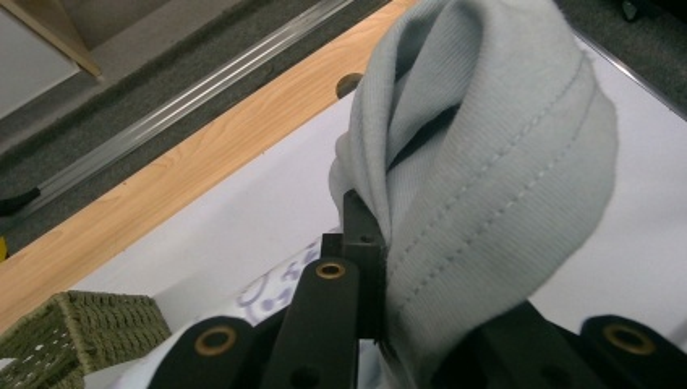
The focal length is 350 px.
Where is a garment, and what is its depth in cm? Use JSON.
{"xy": [478, 145], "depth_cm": 6.3}
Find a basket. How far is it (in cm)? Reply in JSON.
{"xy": [89, 331], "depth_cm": 28.5}
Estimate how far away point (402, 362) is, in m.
0.079
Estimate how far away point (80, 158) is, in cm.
122.5
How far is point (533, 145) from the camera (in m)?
0.060
